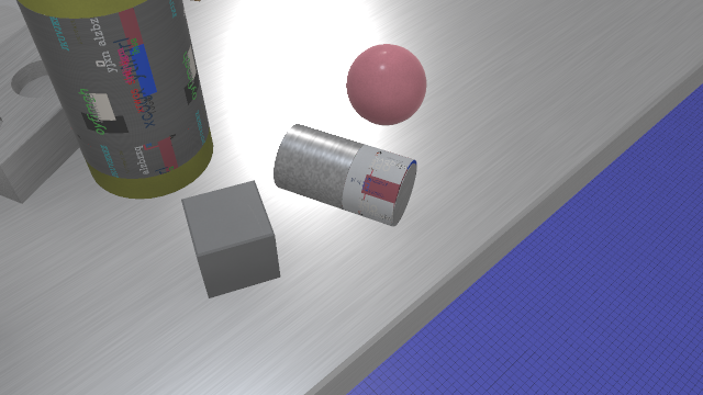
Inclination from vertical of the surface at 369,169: 69°
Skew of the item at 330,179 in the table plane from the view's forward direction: 67°
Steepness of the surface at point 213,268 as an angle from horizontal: 90°
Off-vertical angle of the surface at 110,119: 0°
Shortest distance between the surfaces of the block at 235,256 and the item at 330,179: 0.6 in
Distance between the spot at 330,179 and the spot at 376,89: 2.3 in
